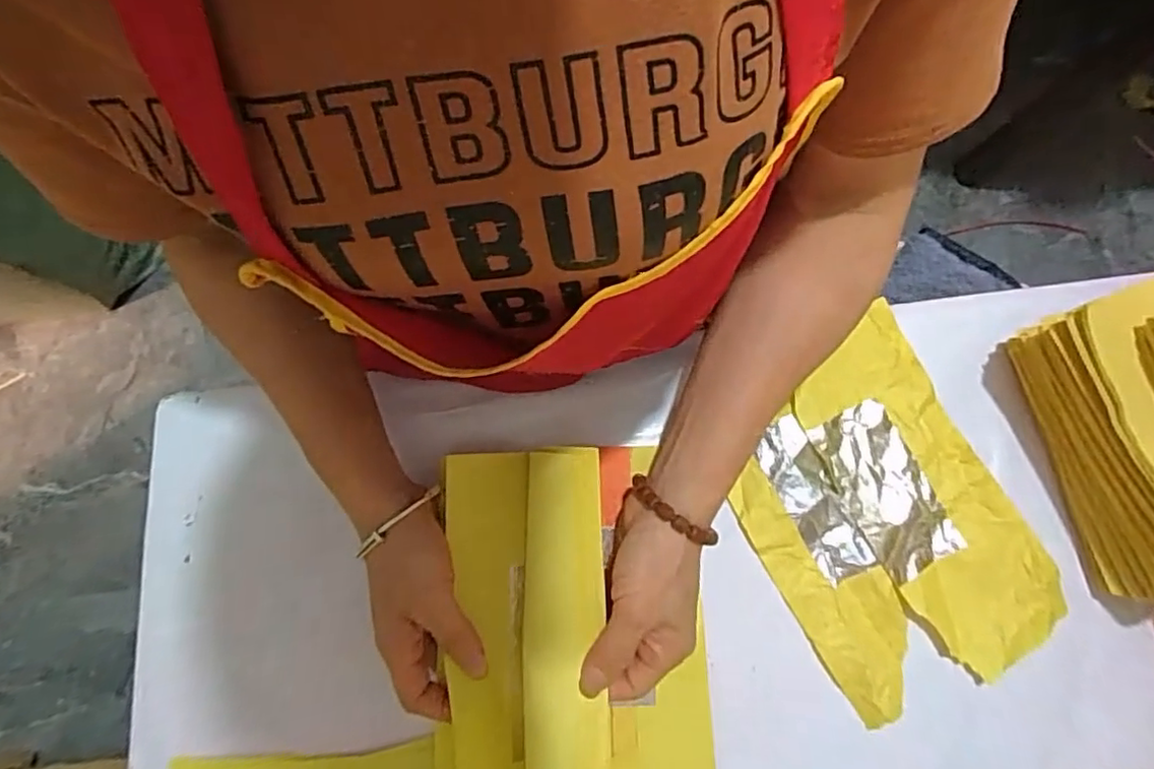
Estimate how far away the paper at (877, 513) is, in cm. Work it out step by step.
Edges: (803, 383), (993, 681)
Real span ≈ 22.6 cm
Span in the image = √((993 - 803)² + (681 - 383)²) = 353 px
Focal length ≈ 620 px
Distance from the camera = focal length × real span / span in the image = 620 × 22.6 / 353 = 39.7 cm
